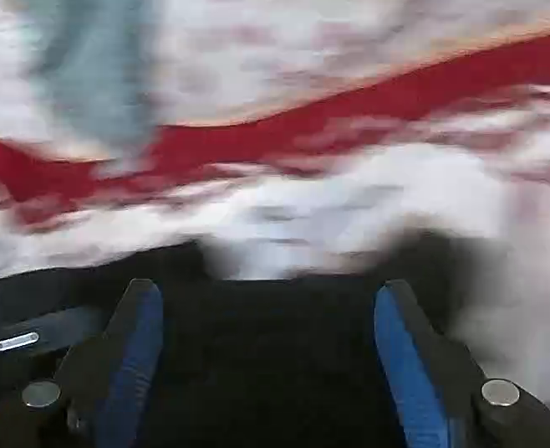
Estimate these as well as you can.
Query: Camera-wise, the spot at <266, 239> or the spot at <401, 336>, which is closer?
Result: The closer one is the spot at <401, 336>.
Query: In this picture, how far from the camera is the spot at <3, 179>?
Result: Looks like 72.8 centimeters.
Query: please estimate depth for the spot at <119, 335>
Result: Looks like 10.4 centimeters.
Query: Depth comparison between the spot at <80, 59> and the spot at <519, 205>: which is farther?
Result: The spot at <80, 59> is farther.
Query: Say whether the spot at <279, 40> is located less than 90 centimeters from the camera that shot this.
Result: Yes
